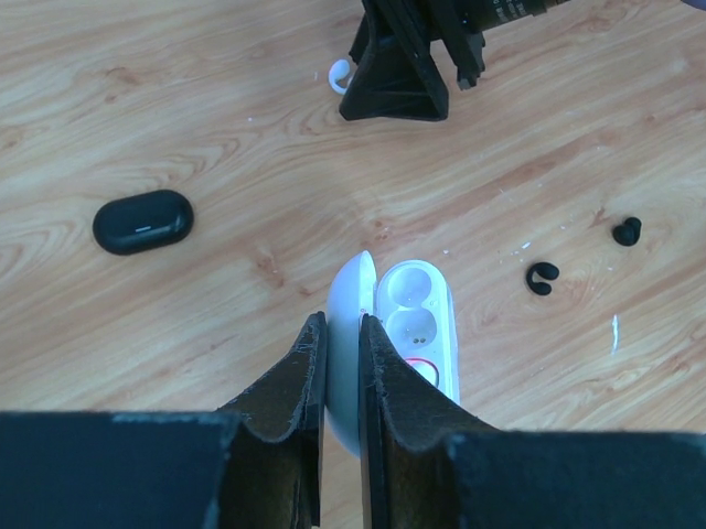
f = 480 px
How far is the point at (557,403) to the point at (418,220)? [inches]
approx. 7.3 in

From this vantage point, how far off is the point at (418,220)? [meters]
approx. 0.382 m

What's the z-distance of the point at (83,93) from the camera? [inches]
approx. 13.8 in

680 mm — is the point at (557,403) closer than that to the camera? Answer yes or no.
yes

